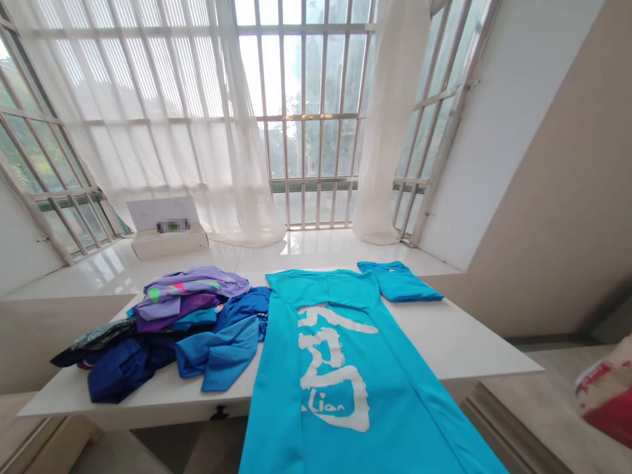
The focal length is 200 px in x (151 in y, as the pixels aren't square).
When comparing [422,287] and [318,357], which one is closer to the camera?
[318,357]

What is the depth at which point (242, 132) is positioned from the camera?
992 millimetres

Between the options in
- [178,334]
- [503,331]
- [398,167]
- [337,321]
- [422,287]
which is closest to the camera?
[178,334]

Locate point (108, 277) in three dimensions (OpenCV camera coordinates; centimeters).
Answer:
(-138.7, 36.0, 114.1)

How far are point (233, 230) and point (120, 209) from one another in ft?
2.426

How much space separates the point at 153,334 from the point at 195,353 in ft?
0.344

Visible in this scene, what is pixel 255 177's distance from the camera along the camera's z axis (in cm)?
111.0

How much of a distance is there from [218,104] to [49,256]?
1.267 m

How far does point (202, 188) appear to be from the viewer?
3.667ft

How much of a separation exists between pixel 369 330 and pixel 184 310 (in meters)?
0.417

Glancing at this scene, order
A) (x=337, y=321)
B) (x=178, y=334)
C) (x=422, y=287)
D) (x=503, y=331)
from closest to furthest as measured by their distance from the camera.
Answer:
(x=178, y=334)
(x=337, y=321)
(x=422, y=287)
(x=503, y=331)

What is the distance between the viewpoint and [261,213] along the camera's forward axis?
1194mm

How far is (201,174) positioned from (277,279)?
93.9 centimetres

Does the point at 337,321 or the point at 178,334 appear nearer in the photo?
the point at 178,334

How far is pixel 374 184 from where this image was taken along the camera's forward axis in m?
1.192

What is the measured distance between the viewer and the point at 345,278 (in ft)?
2.275

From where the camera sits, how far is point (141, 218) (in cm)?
98.3

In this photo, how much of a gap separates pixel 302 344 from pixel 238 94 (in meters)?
1.330

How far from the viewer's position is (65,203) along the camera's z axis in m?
0.815

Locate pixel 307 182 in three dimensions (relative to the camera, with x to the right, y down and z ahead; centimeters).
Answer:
(-6.4, -43.7, 124.0)

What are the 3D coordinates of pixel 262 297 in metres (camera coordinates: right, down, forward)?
(-0.155, 0.227, 0.562)

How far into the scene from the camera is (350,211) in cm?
140.1

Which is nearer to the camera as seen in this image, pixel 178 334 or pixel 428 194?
pixel 178 334
